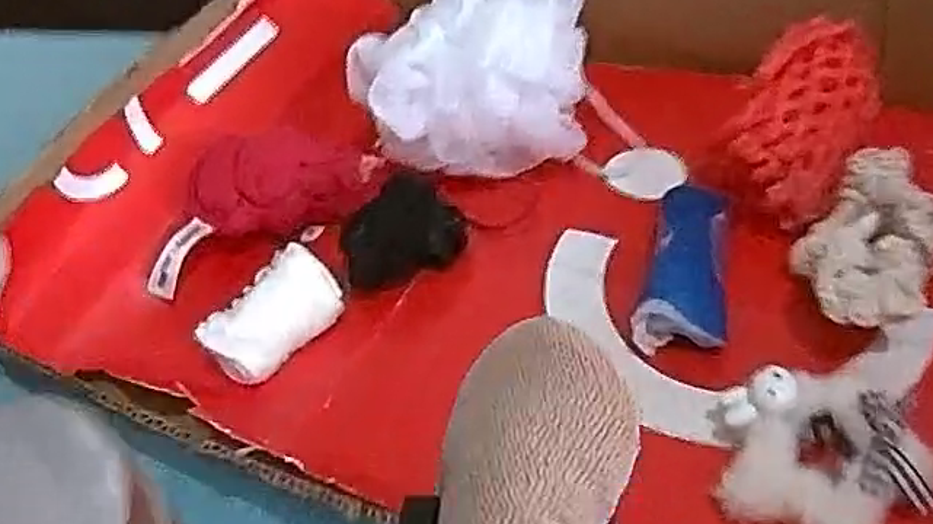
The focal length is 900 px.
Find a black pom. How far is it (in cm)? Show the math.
Pixel: (402, 236)
Edge pixels: (342, 247), (455, 208)
Apparent size = √((455 − 342)² + (247 − 208)²) = 120 px
Real size ≈ 4.2 cm
Distance = focal length × real size ÷ apparent size = 900 × 4.2 ÷ 120 = 31.5 cm
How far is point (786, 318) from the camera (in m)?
0.28
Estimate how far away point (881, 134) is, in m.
0.34
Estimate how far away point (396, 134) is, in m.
0.33
